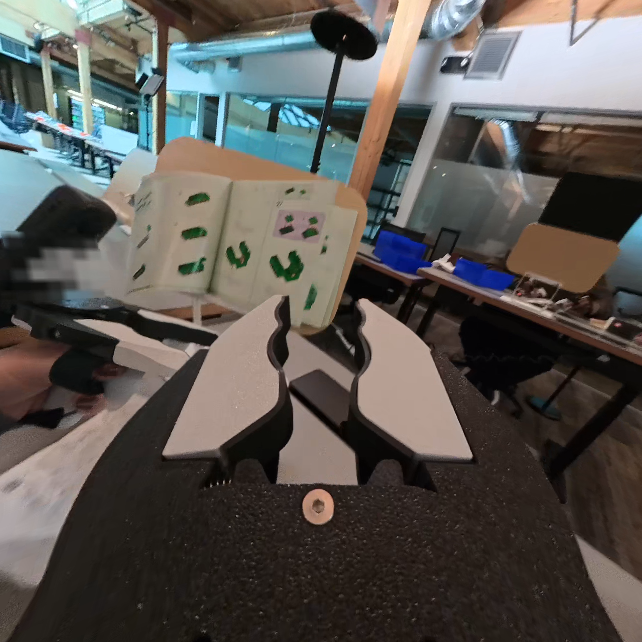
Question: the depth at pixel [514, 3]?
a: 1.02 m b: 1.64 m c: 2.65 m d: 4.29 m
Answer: c

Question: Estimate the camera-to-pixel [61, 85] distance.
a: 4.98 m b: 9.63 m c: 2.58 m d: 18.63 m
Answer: a

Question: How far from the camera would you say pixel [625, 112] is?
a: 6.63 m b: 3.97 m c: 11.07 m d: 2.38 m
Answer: d

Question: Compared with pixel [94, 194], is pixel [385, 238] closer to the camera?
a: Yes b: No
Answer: b

